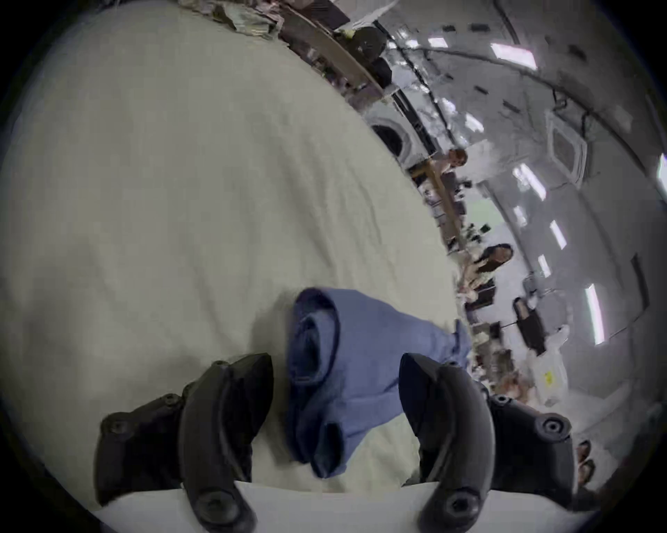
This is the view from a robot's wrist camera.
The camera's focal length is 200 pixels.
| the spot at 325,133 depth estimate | 40 centimeters |
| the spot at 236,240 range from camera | 16 centimeters |
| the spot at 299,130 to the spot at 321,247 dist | 24 centimeters |
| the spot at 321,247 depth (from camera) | 25 centimeters |
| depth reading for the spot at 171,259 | 11 centimeters |
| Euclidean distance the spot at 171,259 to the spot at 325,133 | 44 centimeters |
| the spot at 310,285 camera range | 21 centimeters |
